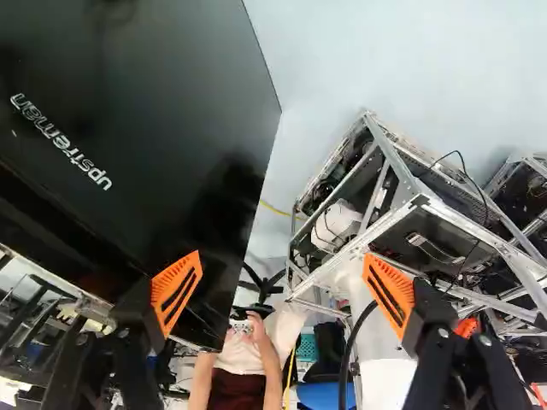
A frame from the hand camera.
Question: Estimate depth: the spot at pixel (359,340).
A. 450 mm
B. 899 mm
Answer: A

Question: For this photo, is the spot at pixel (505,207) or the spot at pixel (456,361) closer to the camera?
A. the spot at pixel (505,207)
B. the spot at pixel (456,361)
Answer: B

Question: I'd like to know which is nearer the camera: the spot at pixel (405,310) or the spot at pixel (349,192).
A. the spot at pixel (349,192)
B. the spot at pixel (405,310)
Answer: B

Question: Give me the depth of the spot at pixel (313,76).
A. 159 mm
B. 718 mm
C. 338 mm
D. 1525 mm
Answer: B

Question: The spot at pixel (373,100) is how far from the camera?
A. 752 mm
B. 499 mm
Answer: A

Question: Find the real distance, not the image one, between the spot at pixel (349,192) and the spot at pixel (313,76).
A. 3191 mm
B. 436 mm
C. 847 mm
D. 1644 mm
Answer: B

